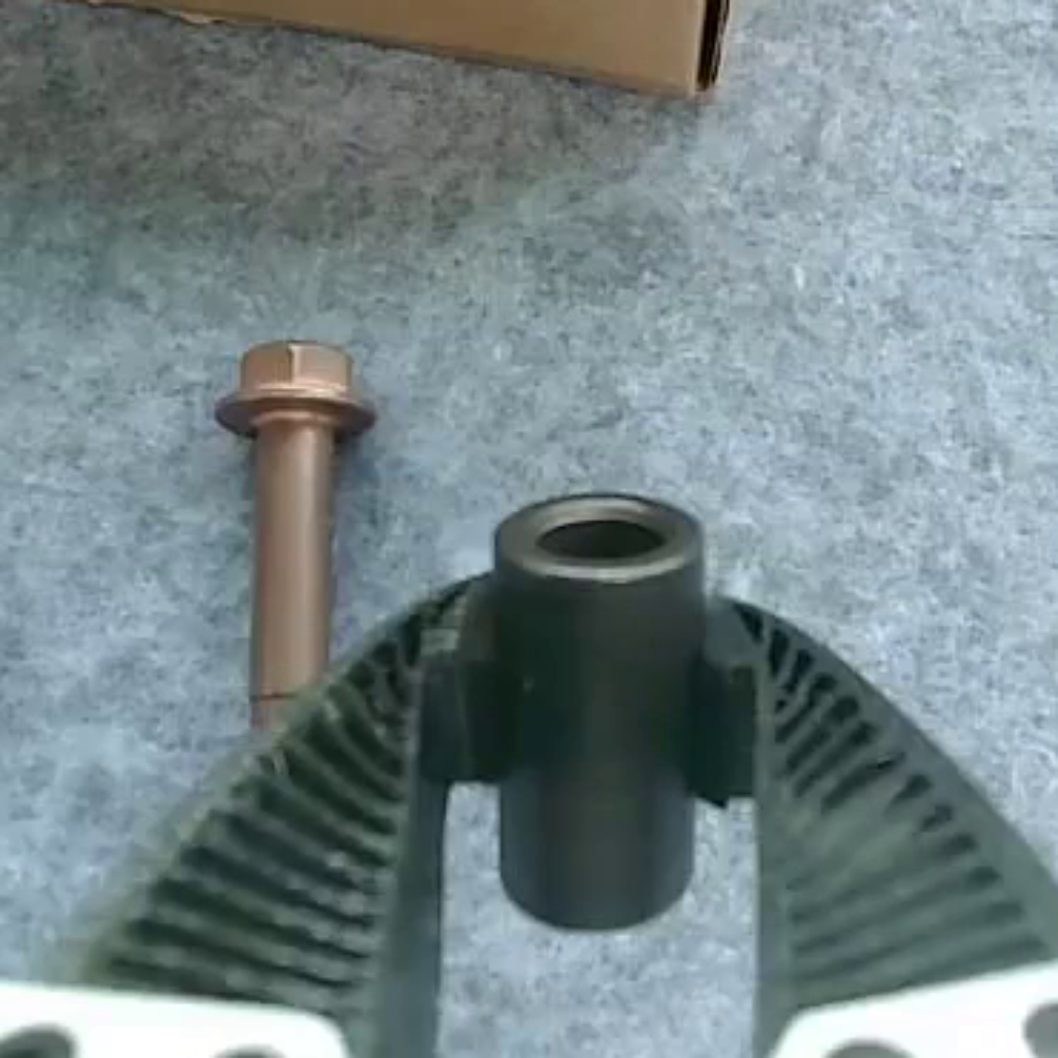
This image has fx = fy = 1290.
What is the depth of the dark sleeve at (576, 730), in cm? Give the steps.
Physical span ≈ 3.8 cm
Opposite edges: (564, 924), (591, 496)
Span in pixels = √((591 - 564)² + (924 - 496)²) = 429 px
Distance from the camera = focal length × physical span / span in pixels = 1290 × 3.8 / 429 = 11.4 cm
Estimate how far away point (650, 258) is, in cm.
19.4
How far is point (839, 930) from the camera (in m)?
0.084
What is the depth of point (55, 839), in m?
0.158
